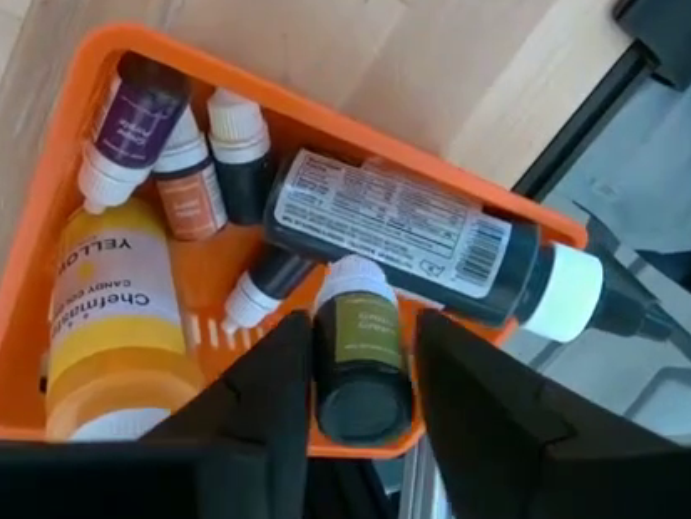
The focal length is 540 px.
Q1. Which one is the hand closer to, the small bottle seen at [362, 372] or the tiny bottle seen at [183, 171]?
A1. small bottle

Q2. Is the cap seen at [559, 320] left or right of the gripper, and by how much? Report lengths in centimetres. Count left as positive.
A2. -6.0

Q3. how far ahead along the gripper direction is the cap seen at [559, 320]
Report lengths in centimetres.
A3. 3.7

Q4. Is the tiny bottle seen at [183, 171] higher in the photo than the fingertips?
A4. yes

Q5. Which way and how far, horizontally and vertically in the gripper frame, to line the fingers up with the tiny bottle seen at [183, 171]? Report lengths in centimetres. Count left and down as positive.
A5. (4.3, -2.2)

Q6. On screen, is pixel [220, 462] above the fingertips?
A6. no

